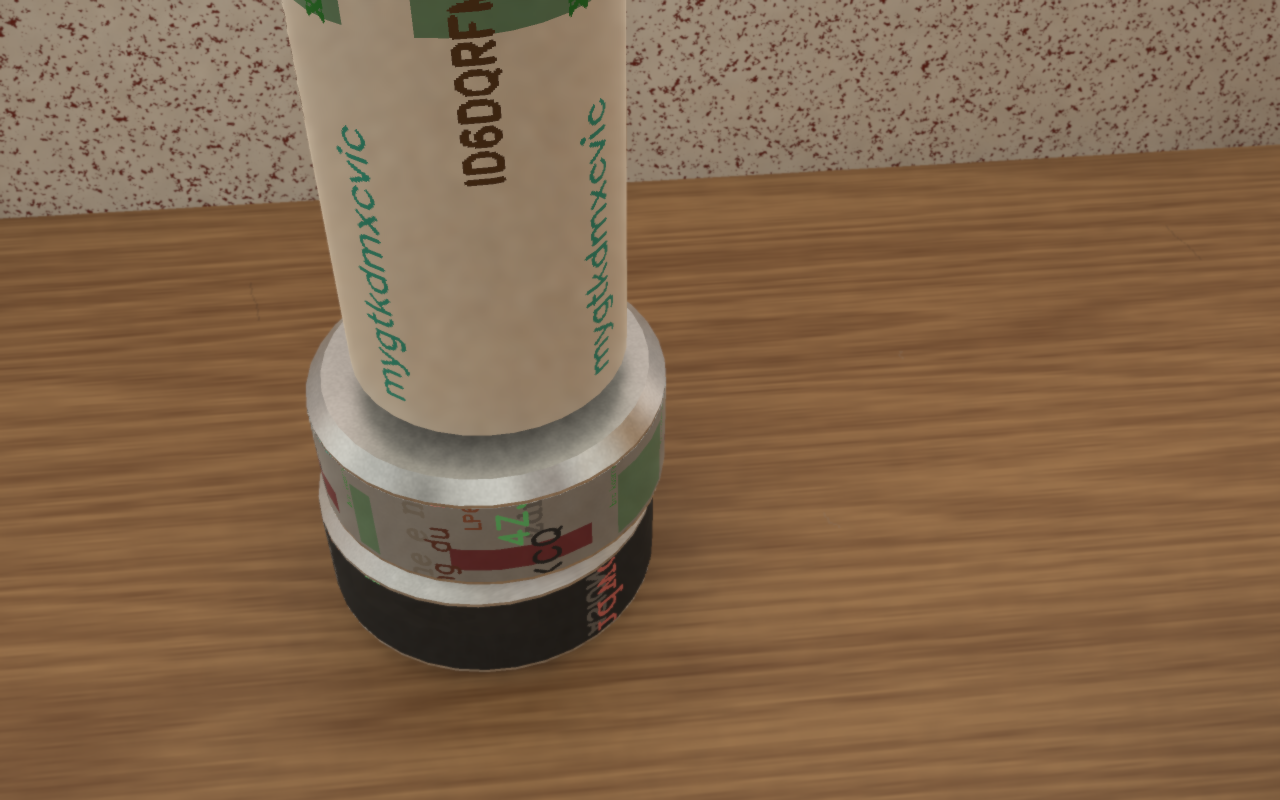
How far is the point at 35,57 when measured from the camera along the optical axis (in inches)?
17.20

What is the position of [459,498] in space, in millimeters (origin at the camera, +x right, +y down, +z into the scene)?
(-39, 21, 293)

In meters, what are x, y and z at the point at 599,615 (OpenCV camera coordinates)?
(-0.010, 0.054, 0.339)

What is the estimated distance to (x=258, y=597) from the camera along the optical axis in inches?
14.07

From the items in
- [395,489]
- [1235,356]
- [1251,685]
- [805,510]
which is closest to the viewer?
[395,489]

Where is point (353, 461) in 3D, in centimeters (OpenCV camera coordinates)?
(-6.3, 1.4, 30.0)

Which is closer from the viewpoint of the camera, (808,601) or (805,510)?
(808,601)

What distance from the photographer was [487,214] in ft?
0.834

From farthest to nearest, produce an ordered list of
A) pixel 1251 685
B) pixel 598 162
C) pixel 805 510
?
1. pixel 805 510
2. pixel 1251 685
3. pixel 598 162

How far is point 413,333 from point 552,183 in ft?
0.148

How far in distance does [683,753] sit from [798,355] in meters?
0.147

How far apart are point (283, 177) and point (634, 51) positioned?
0.430ft

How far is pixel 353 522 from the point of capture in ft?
1.033

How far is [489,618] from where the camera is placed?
32.1 centimetres

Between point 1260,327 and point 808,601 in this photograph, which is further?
point 1260,327

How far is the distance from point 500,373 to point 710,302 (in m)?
0.174

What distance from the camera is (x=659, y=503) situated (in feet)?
1.253

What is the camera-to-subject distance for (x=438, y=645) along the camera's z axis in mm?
330

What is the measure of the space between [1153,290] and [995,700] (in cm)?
18.0

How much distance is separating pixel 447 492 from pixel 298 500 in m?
0.105

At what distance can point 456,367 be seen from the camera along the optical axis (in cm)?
28.0

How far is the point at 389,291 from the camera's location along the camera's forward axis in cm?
27.1

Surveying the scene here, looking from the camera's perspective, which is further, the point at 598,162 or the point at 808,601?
the point at 808,601
